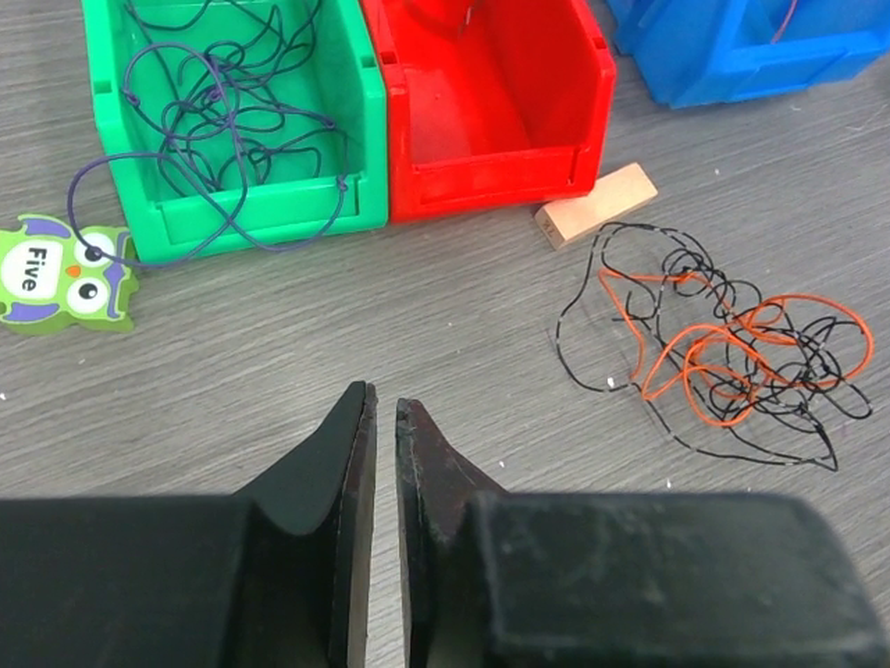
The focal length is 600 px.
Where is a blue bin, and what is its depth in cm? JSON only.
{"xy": [709, 56], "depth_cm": 33.9}
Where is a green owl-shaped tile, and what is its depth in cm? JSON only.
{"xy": [46, 285], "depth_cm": 27.4}
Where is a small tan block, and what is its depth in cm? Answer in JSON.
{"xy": [575, 216], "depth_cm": 34.4}
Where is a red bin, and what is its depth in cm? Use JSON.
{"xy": [501, 77], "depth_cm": 38.0}
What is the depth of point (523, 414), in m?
0.319
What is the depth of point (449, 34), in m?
0.383
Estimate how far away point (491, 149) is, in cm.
36.3
